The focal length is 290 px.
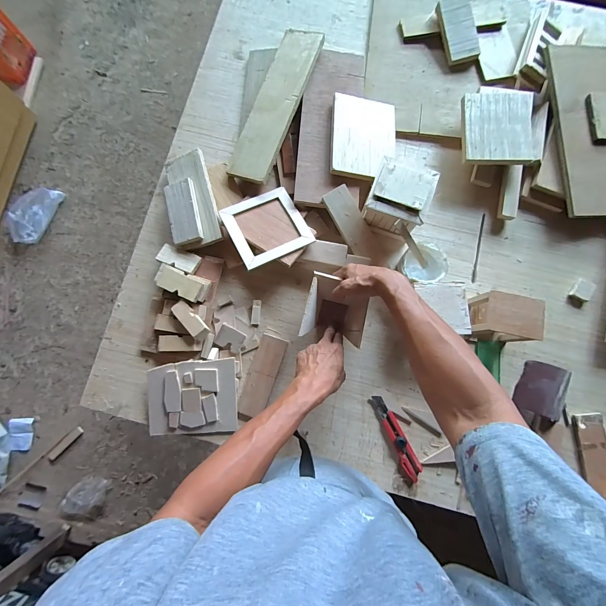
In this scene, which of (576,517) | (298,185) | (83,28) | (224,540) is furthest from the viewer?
(83,28)

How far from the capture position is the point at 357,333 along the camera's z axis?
0.537 metres

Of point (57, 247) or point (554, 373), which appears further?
point (57, 247)

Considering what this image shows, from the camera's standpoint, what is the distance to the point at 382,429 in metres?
0.579

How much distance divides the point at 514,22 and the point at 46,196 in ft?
6.650

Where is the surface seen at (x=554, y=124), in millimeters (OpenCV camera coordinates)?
(558, -396, 641)

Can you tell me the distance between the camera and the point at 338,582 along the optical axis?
228mm

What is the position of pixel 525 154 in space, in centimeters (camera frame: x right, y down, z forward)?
(46.1, -30.7, 60.1)

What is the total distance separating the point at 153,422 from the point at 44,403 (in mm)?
1273

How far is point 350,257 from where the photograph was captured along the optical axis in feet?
1.950

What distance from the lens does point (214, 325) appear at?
606 mm

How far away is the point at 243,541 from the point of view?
24.7 cm

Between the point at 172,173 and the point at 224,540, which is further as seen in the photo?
the point at 172,173

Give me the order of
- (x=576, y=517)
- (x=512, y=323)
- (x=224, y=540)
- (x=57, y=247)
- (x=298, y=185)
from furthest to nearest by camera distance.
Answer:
1. (x=57, y=247)
2. (x=298, y=185)
3. (x=512, y=323)
4. (x=224, y=540)
5. (x=576, y=517)

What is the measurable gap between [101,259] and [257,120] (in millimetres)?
1280

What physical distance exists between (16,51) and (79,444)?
212.4 centimetres

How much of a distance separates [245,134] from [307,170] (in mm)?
168

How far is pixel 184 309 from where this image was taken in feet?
1.904

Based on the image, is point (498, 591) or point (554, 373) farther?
point (554, 373)

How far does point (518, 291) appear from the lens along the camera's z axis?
0.617m

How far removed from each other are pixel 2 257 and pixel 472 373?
2158 millimetres

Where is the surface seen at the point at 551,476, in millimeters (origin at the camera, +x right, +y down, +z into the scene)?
(194, 135, 226)

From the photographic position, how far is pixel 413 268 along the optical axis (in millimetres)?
614
